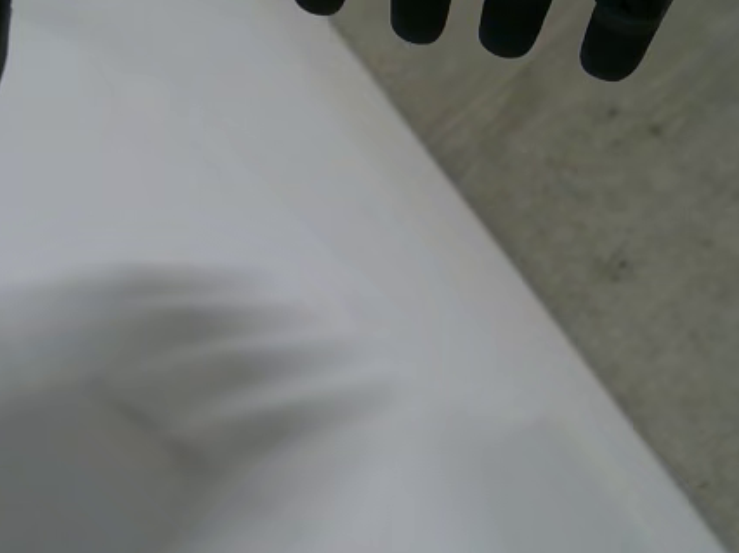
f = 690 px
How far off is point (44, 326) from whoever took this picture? 19.4 centimetres
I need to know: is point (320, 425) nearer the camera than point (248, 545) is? No
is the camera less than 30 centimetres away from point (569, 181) No
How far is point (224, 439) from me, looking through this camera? 22.2 centimetres
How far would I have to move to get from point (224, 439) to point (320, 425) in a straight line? 5.3 centimetres
